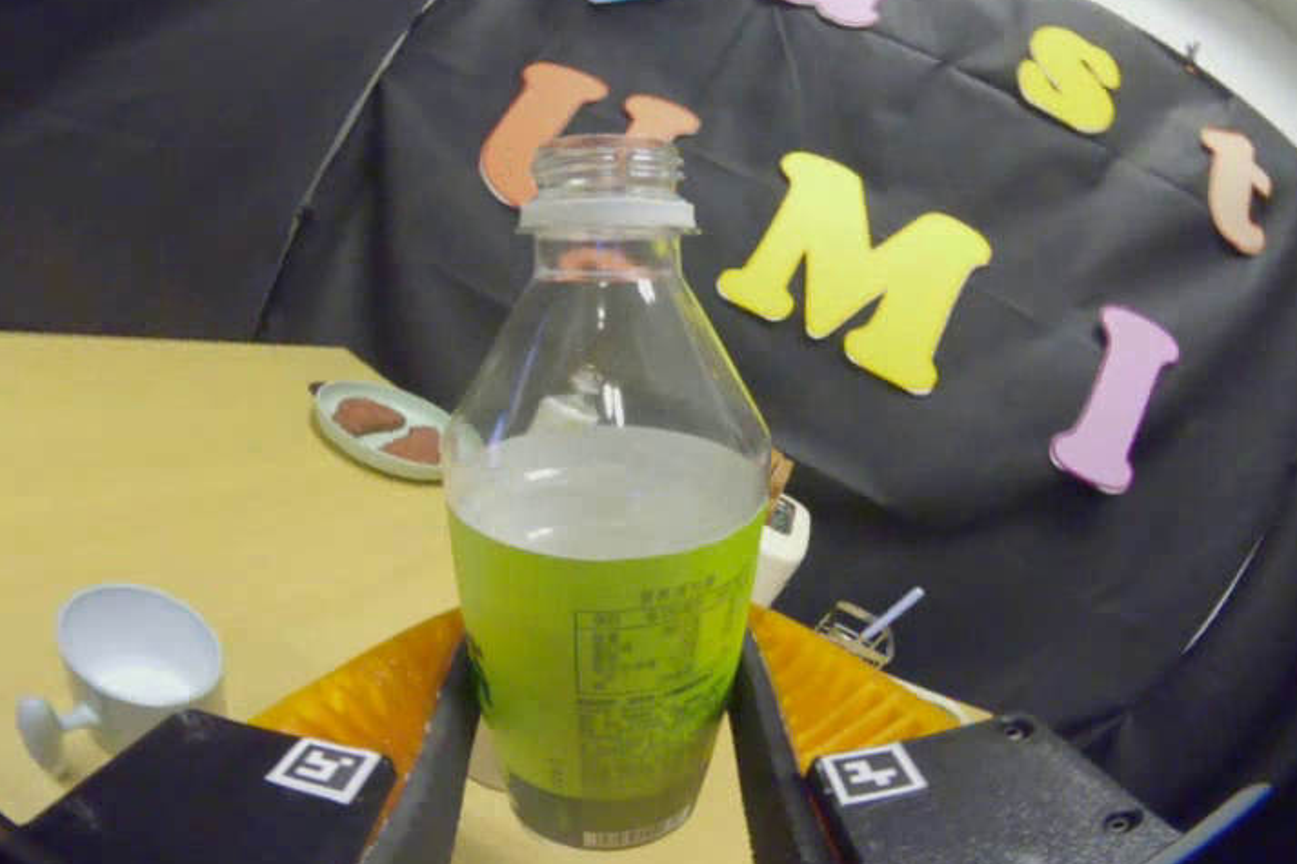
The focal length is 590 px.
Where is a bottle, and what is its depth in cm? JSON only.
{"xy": [608, 450], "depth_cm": 9.1}
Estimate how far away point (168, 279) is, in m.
0.810
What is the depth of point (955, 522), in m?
0.678
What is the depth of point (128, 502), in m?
0.330
